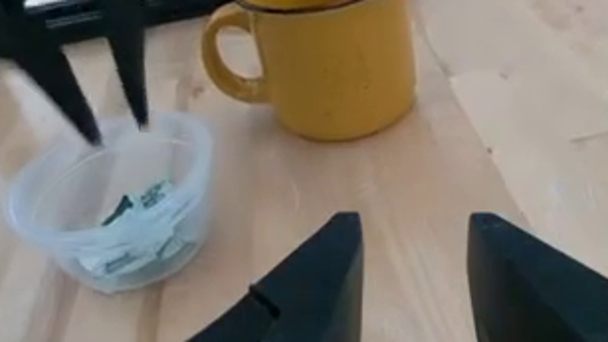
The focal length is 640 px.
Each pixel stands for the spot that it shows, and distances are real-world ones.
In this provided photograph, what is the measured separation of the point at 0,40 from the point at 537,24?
37.0 centimetres

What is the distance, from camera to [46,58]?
0.970ft

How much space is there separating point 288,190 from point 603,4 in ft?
0.991

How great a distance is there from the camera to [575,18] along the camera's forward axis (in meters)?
0.475

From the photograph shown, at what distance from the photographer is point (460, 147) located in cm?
37.7

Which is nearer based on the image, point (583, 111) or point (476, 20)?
point (583, 111)

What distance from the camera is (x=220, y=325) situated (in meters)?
0.069

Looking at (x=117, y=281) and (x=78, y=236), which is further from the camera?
(x=117, y=281)

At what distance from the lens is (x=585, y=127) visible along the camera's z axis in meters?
0.366

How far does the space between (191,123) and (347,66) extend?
95 mm

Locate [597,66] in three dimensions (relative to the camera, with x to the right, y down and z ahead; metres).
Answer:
(0.197, -0.070, 0.416)

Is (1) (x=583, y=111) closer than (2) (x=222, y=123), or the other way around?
(1) (x=583, y=111)

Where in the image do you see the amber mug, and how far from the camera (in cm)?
(331, 42), 35.9 cm

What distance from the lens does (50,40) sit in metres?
0.306

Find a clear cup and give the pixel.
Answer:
[111, 226]

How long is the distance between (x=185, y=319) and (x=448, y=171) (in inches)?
6.35

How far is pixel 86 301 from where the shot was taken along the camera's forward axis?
33.8 cm

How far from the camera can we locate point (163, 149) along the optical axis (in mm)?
361

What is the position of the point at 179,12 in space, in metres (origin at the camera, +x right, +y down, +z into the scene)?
(-0.119, -0.153, 0.622)
